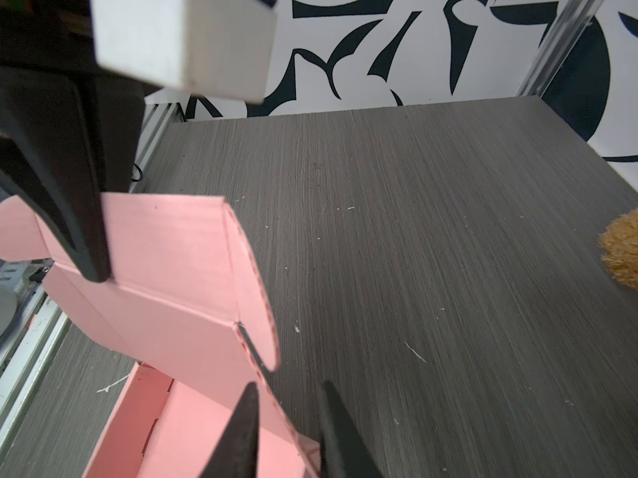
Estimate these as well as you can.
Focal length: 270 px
- Could you estimate how far the spot at pixel (x=92, y=268) is from the camera (cm)? Format: JSON
- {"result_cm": 10.8}
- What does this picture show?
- A close-up view from a gripper shows a thin-walled, open box near its dark fingers, above a dark grey surface with a black-and-white patterned wall behind it.
- Depth reading at the spot at pixel (x=273, y=24) (cm)? Format: JSON
- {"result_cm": 6.5}
- Could you estimate how far the point at (x=173, y=435) is from the camera (cm)? Format: JSON
- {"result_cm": 21.8}
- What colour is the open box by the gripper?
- The box is pale pink.
- What's the depth of the spot at pixel (x=568, y=366) in this frame (cm)? Format: JSON
- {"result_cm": 26.9}
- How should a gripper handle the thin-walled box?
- Hold it gently by a wall or flap, without squeezing or pulling hard, so that it doesn't bend or tear.
